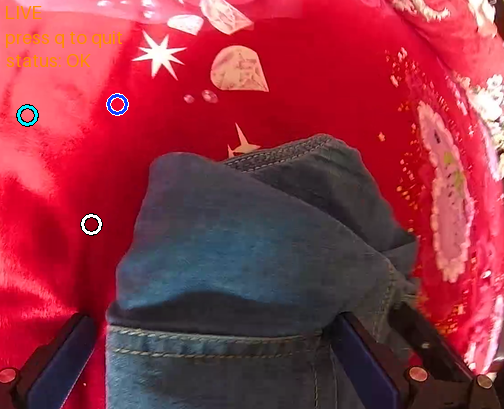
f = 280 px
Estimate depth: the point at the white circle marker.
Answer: 95 millimetres
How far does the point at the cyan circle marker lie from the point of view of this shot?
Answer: 86 millimetres
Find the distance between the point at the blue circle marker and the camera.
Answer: 108 millimetres
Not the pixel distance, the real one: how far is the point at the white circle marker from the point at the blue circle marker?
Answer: 55 millimetres
